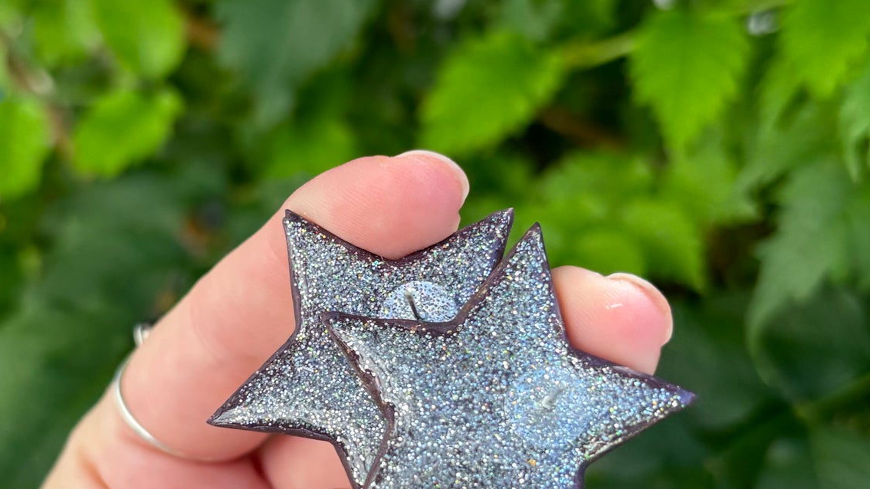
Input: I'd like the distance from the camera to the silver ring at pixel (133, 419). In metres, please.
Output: 0.25 metres.
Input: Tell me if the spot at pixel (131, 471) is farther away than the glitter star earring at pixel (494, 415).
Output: Yes.
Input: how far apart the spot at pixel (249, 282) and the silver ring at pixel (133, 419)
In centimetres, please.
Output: 4 centimetres.
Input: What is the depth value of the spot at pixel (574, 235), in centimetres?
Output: 28 centimetres.
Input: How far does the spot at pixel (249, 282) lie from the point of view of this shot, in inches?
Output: 9 inches.
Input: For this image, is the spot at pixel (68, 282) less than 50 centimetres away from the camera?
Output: Yes.
